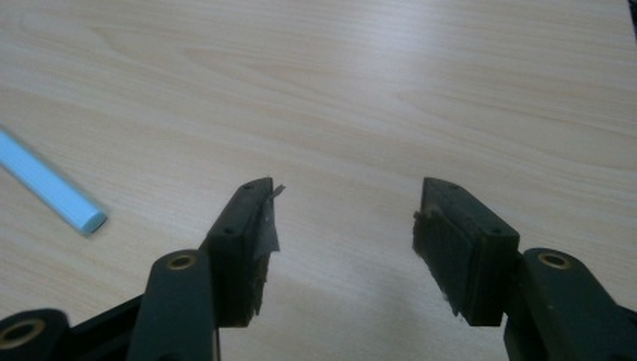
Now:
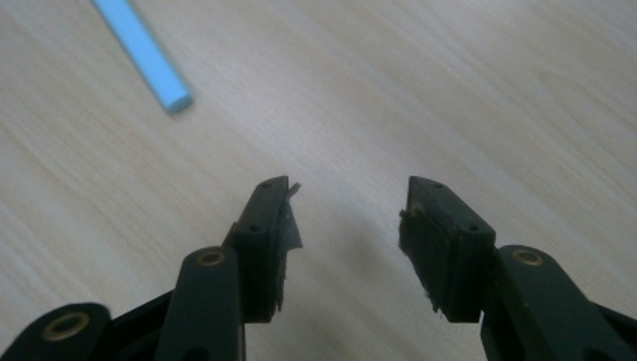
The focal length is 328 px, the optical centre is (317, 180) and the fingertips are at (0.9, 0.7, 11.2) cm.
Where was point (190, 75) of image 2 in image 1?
[101, 198]
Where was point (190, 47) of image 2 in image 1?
[99, 176]
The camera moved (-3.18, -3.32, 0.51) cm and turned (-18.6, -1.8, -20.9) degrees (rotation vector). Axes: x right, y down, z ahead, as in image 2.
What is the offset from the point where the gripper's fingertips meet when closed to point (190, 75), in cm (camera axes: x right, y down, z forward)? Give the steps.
Same point in image 1: (101, 198)
Lens distortion: small
Without the rotation = (101, 198) rotated by (18.6, 1.8, 20.9) degrees = (128, 10)
Parallax in y = 10 - 75 = -65 px
Pixels from centre = 10 - 180 = -170 px
Depth = (focal length × move down - pixels from centre × move ahead) / parallax = (328 × (-3.32) - (-170) × 0.51) / (-65) = (-1088.96 - (-86.7)) / (-65) = -1002.26 / (-65) = 15.4 cm
Right of the camera = (x - centre x) × depth / focal length = (190 - 317) × 15.4 / 328 = -6.0 cm
Down from the camera = (y - centre y) × depth / focal length = (75 - 180) × 15.4 / 328 = -4.9 cm
Offset = (right, down, depth) - fingertips = (-6.0, -4.9, 15.4) - (0.9, 0.7, 11.2) = (-6.9, -5.6, 4.2) cm
Between the fingers? no
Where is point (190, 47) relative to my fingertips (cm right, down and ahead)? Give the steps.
Same point in image 1: (99, 176)
Lens distortion: small
Without the rotation = (99, 176) rotated by (18.6, 1.8, 20.9) degrees = (130, -16)
Parallax in y = -16 - 47 = -63 px
Pixels from centre = -16 - 180 = -196 px
Depth = (focal length × move down - pixels from centre × move ahead) / parallax = (328 × (-3.32) - (-196) × 0.51) / (-63) = (-1088.96 - (-99.96)) / (-63) = -989 / (-63) = 15.7 cm
Right of the camera = (x - centre x) × depth / focal length = (190 - 317) × 15.7 / 328 = -6.1 cm
Down from the camera = (y - centre y) × depth / focal length = (47 - 180) × 15.7 / 328 = -6.4 cm
Offset = (right, down, depth) - fingertips = (-6.1, -6.4, 15.7) - (0.9, 0.7, 11.2) = (-7.0, -7.1, 4.5) cm
Between the fingers? no
